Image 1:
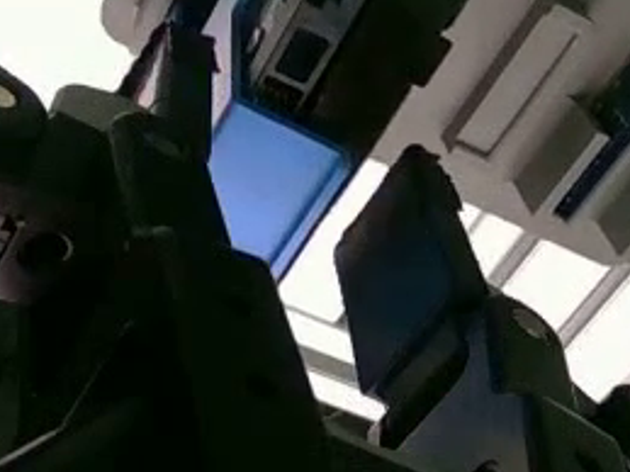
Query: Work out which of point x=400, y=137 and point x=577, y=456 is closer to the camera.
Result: Point x=577, y=456 is in front.
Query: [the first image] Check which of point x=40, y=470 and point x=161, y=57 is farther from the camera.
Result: Point x=161, y=57, I'd say.
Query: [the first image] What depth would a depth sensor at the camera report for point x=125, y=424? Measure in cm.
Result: Maybe 8.4 cm.
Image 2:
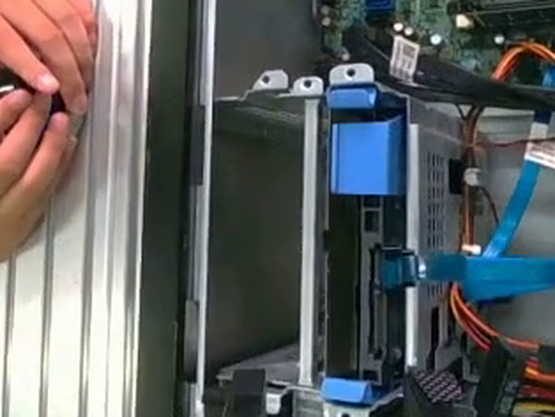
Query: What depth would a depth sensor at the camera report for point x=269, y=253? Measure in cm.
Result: It's about 37.1 cm away.
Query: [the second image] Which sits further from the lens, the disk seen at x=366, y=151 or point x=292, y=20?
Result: Looks like point x=292, y=20.
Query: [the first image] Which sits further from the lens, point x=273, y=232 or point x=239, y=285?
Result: Point x=273, y=232 is deeper.
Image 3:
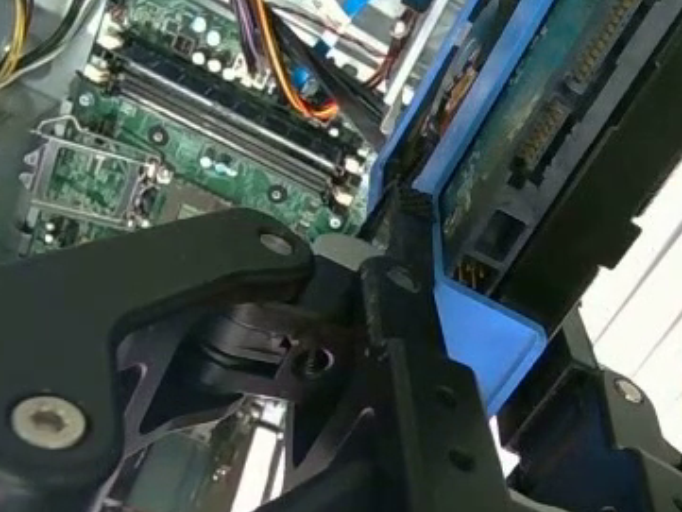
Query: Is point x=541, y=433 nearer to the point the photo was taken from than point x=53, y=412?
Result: nope
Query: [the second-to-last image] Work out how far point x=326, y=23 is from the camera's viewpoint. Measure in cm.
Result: Depth: 40.8 cm.
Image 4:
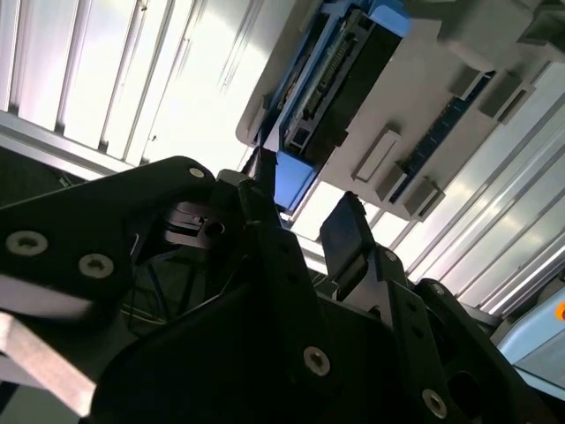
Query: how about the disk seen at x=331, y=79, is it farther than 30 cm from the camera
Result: nope
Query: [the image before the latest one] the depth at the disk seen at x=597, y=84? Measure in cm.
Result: Looks like 10.7 cm.
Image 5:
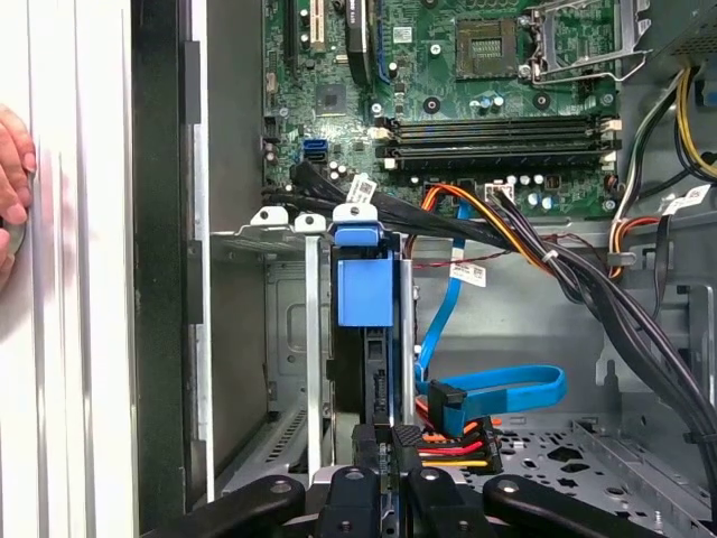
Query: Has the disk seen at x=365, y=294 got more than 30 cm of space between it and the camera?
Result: nope
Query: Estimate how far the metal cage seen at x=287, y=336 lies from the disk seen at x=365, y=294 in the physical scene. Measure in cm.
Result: Around 17.5 cm.
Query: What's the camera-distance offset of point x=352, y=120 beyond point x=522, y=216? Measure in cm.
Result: 5.8 cm behind.
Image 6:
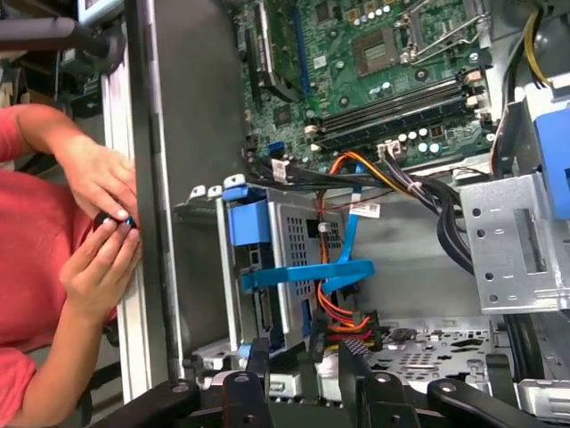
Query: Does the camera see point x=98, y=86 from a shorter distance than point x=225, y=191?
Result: nope
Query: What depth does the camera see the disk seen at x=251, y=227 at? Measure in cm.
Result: About 23.7 cm from the camera.
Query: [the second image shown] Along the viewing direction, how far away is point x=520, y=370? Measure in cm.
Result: Its depth is about 20.9 cm.
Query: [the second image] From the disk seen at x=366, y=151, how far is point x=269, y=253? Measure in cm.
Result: My estimate is 12.8 cm.
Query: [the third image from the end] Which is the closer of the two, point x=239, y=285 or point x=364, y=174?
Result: Point x=239, y=285, I think.
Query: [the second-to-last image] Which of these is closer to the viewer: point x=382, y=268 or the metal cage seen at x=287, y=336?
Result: Point x=382, y=268 is closest.
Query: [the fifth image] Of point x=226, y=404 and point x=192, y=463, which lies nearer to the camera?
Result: Point x=192, y=463, I think.
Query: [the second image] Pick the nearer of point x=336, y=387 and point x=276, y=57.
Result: Point x=336, y=387 is nearer the lens.
